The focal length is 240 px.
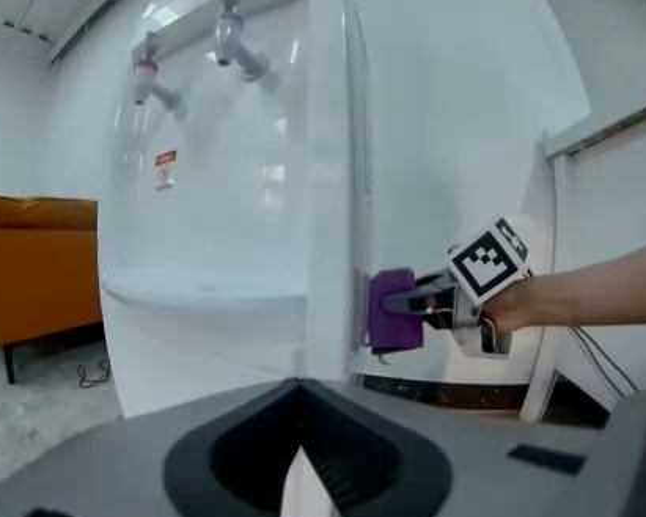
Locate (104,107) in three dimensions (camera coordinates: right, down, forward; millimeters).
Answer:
(-1265, -916, 924)

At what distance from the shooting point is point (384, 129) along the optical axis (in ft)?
2.071

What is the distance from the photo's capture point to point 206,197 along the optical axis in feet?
0.663

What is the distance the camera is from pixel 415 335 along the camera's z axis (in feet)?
1.073

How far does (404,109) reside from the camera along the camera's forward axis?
0.612 meters

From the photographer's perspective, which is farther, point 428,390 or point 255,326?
point 428,390

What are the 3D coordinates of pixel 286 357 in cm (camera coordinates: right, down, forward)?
(-2.4, 6.9, 15.4)

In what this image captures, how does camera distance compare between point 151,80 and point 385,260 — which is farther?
point 385,260

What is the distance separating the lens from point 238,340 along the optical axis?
6.42 inches

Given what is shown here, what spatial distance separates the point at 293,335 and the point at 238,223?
0.348 feet

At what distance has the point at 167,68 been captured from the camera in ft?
0.715

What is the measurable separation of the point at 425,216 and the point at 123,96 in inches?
26.58

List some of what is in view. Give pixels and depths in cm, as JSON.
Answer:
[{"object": "cloth", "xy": [390, 311], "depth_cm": 34.1}]

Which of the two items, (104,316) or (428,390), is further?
(428,390)

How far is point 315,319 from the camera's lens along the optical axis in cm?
14.9

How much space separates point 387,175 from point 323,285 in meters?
0.582

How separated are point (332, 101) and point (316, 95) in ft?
0.043

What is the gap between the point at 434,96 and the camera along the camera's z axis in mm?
588
